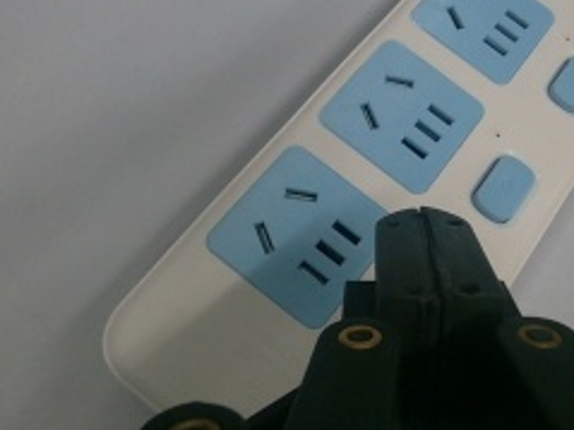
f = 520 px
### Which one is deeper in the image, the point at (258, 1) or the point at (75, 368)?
point at (258, 1)

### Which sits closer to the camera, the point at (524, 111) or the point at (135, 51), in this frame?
point at (524, 111)

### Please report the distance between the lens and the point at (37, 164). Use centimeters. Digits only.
16.1

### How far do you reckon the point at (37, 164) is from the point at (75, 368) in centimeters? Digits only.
5.9

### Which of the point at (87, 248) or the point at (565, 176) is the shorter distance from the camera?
point at (565, 176)

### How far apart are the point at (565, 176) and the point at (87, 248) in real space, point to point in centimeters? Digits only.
13.3

